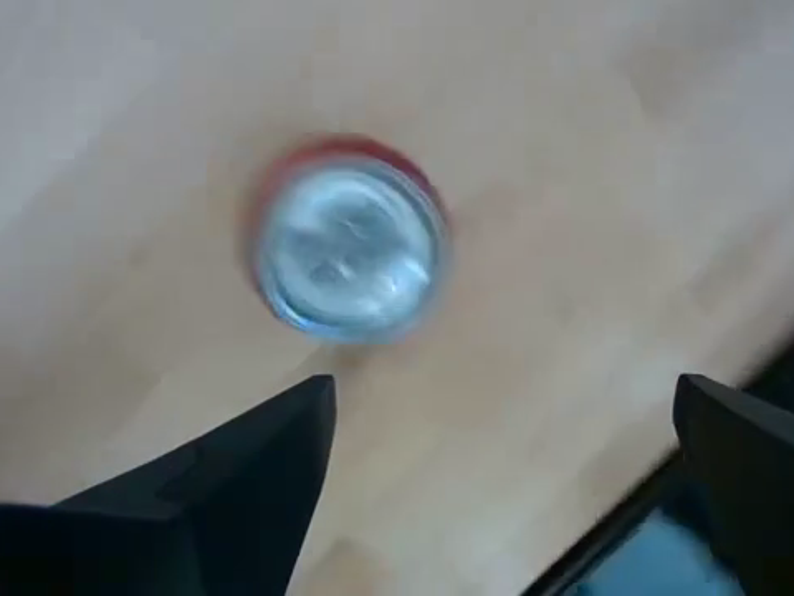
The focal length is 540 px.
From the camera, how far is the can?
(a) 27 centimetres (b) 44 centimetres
a

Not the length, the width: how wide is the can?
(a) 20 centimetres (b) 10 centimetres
b

